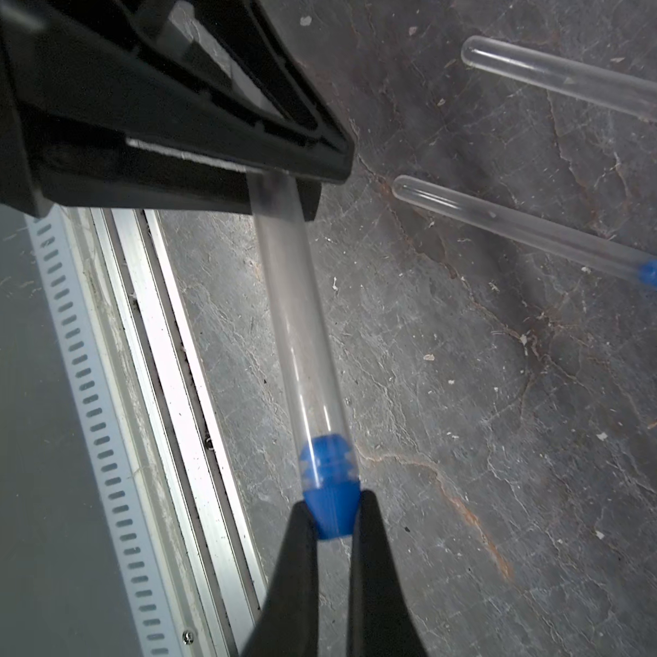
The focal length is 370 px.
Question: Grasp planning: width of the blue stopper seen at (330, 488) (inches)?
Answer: 0.5 in

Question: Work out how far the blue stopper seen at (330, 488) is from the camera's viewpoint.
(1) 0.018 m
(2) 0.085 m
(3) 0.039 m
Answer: (2) 0.085 m

